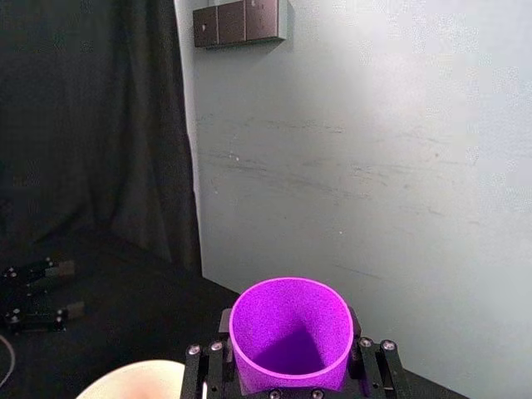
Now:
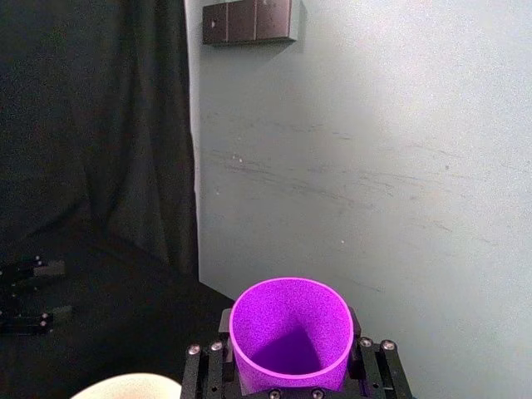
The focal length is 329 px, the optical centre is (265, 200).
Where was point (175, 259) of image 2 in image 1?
[178, 258]
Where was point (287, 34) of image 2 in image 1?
[276, 34]
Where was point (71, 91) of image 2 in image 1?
[70, 98]
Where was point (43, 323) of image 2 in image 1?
[59, 319]
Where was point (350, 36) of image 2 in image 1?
[338, 32]
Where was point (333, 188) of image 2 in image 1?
[329, 180]
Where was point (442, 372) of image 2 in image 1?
[442, 353]
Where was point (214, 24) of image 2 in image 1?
[204, 27]
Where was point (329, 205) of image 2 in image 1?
[326, 197]
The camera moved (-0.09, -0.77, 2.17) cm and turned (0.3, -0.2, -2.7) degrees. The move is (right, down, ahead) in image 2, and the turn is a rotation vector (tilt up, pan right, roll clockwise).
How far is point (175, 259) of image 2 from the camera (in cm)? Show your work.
In image 1: (178, 258)
Lens distortion: small
With the camera's turn undone = (178, 258) rotated by (-0.3, 0.2, 2.7) degrees = (176, 256)
Parallax in y = 256 - 259 = -3 px, too small to triangulate
Estimated depth ≈ 101.3 cm
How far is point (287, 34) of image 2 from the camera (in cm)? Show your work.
In image 1: (276, 34)
Lens distortion: small
With the camera's turn undone = (276, 34) rotated by (-0.3, 0.2, 2.7) degrees = (285, 37)
Parallax in y = 37 - 34 = 3 px, too small to triangulate
Estimated depth ≈ 69.9 cm
